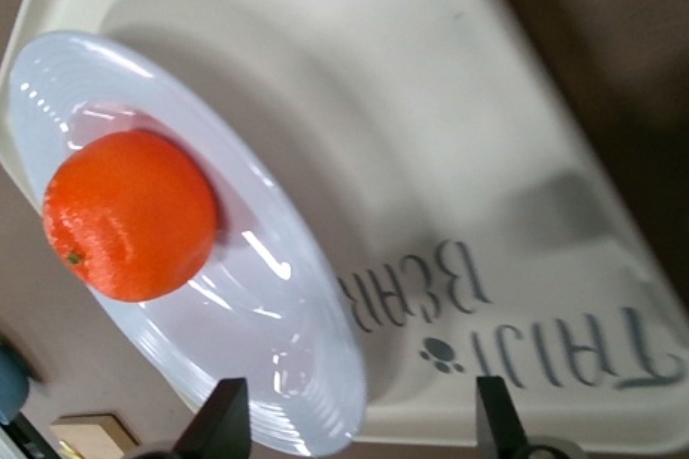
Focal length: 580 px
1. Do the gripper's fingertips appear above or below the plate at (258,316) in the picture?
below
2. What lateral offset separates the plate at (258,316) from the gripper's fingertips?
6.1 centimetres left
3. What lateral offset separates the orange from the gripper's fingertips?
9.6 centimetres left
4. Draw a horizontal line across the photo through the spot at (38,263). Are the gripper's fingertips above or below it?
below
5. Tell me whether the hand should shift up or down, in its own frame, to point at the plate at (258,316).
down
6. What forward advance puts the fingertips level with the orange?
7.1 centimetres
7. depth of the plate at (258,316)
29.9 centimetres
